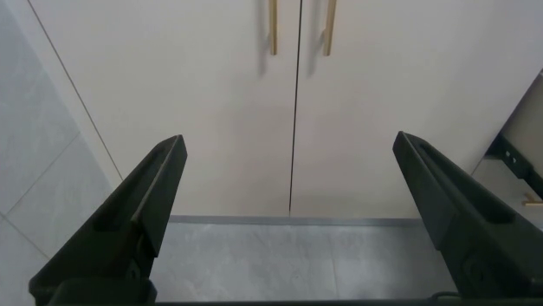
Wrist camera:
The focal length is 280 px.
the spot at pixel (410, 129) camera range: 20.4 inches
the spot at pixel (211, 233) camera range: 31.9 inches
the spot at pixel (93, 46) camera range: 16.6 inches
